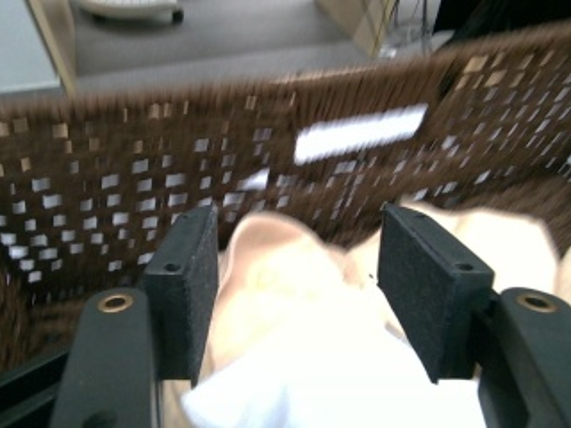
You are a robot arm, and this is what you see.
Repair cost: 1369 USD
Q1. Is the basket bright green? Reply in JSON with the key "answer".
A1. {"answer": "no"}

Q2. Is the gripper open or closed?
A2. The gripper is open.

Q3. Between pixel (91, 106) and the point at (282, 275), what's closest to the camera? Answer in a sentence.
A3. Looking at pixel (91, 106) and the point at (282, 275), what sits nearer the lens is pixel (91, 106).

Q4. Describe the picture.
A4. A black two-fingered gripper is held over a dark brown woven basket containing beige and white fabric.

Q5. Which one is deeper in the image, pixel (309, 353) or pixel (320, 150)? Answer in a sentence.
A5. Given pixel (320, 150) and pixel (309, 353), the farther one from the lens is pixel (320, 150).

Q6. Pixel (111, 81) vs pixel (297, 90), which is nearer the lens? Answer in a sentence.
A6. Comparing how far pixel (111, 81) and pixel (297, 90) are from the camera, the nearer is pixel (297, 90).

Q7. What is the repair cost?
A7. The repair cost is 1369 USD.

